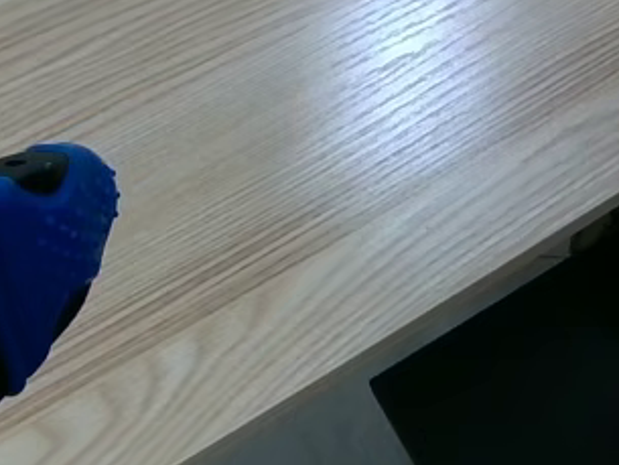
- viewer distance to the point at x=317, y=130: 29 cm
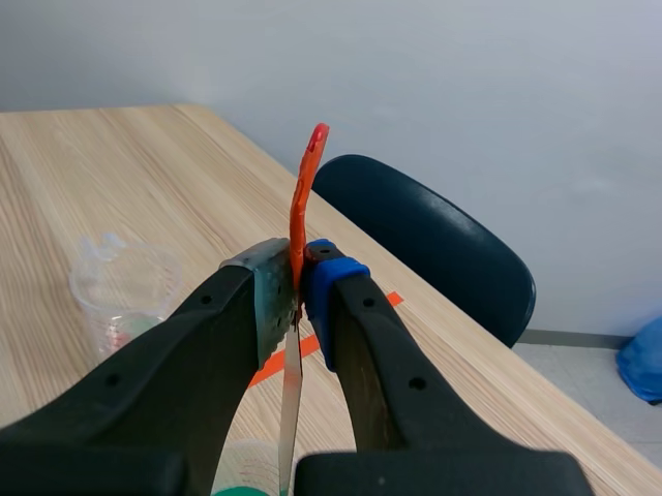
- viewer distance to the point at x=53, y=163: 61 cm
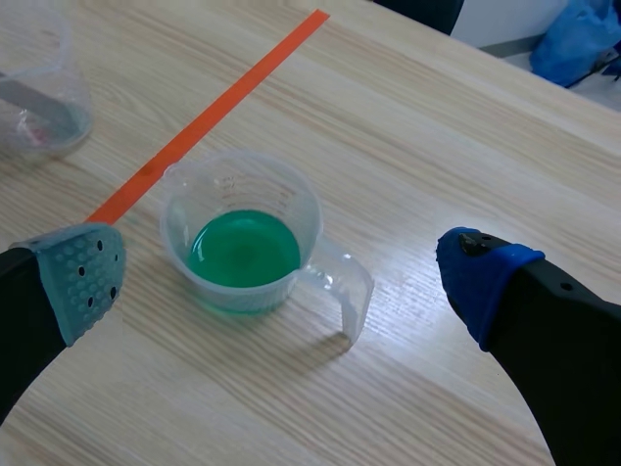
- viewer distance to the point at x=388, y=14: 49 cm
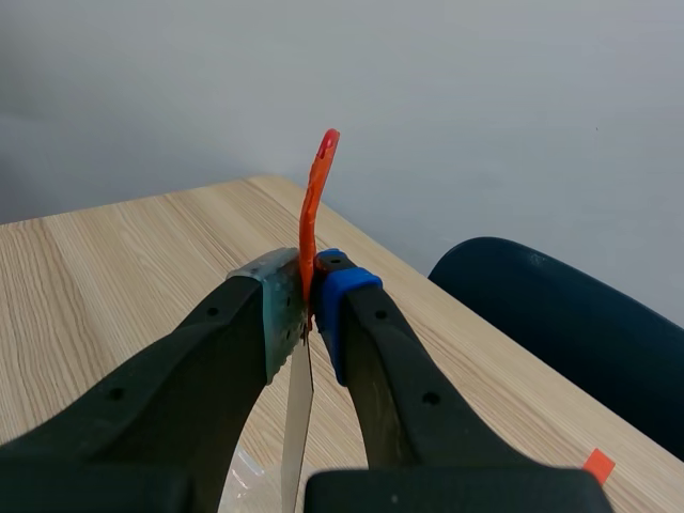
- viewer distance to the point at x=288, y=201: 72 cm
